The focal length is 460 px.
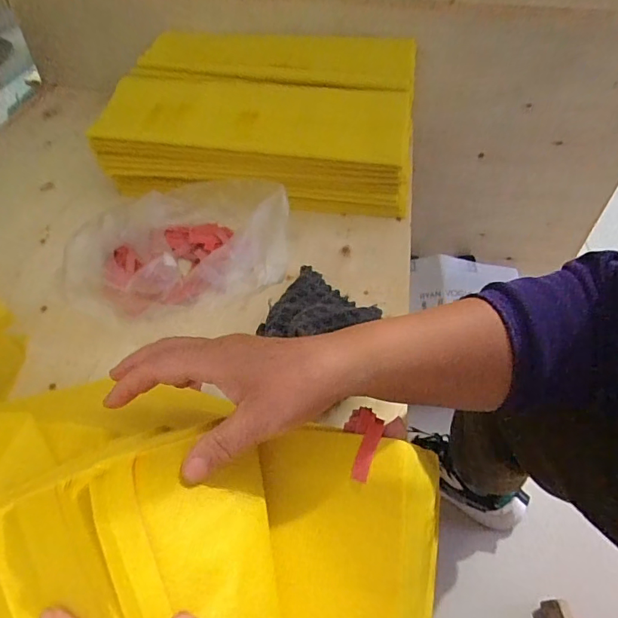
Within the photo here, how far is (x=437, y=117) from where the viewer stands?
0.744 meters

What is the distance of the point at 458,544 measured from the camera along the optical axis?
70.8 centimetres

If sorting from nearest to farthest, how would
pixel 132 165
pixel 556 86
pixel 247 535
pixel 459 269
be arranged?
pixel 247 535
pixel 132 165
pixel 556 86
pixel 459 269

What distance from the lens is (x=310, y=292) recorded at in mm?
469

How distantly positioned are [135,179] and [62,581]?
457 millimetres

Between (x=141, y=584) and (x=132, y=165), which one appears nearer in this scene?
(x=141, y=584)

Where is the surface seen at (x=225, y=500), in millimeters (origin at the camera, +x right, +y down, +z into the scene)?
(-47, 108, 261)

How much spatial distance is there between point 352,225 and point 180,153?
21.6 cm

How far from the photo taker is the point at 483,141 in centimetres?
76.6

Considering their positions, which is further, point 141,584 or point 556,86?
point 556,86

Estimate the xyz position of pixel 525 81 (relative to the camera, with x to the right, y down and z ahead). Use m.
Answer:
(0.333, -0.349, 0.711)

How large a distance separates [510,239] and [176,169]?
2.127 ft

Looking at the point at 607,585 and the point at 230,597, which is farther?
the point at 607,585

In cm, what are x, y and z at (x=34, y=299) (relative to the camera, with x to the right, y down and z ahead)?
(-28.5, -1.0, 48.1)

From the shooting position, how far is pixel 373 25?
0.686m

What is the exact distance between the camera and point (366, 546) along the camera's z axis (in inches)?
11.13

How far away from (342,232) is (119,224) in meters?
0.244

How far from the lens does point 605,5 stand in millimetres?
643

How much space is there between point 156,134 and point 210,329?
0.779 ft

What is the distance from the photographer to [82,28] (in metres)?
0.754

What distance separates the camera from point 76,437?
0.951 feet

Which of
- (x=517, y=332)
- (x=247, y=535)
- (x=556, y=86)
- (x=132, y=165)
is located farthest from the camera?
(x=556, y=86)

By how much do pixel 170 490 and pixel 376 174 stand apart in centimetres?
40.8
